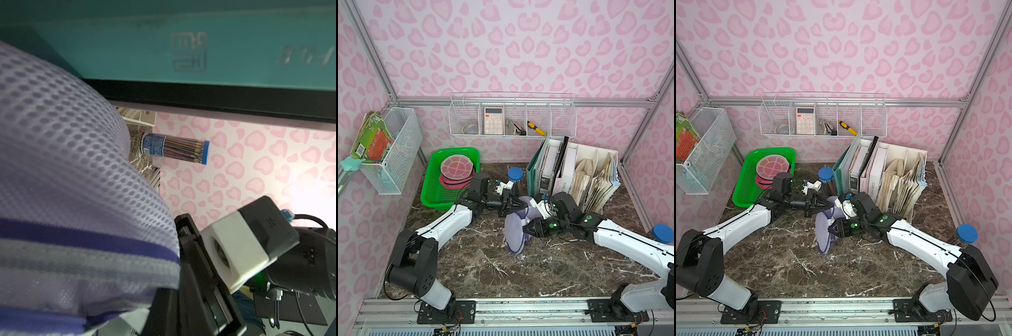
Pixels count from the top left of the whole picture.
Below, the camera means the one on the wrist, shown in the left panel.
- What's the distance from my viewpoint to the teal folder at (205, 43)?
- Approximately 6.2 cm.
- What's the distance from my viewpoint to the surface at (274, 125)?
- Approximately 14.5 cm.
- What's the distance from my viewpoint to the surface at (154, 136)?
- Approximately 57.4 cm.
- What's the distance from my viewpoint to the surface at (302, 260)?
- Approximately 18.0 cm.
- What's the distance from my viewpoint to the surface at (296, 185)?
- Approximately 68.4 cm.
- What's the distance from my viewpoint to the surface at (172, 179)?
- Approximately 83.1 cm.
